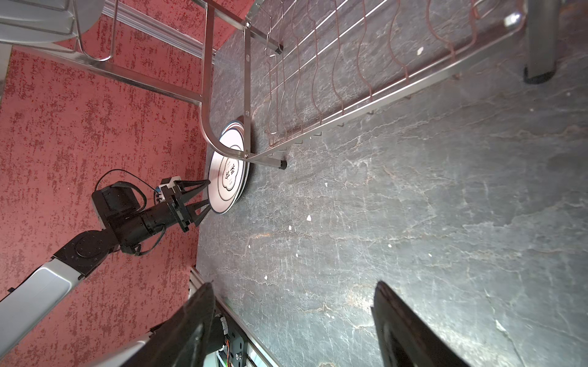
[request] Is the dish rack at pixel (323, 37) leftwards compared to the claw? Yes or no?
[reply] No.
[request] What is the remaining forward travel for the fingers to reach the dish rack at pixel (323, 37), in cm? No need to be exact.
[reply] Projected onto the approach axis, the distance from the fingertips to the dish rack at pixel (323, 37) comes to 33 cm.
